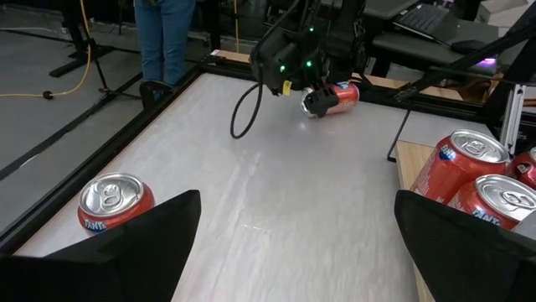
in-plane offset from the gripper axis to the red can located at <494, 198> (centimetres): 17.3 to the right, 5.4 down
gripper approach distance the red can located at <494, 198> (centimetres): 9.8
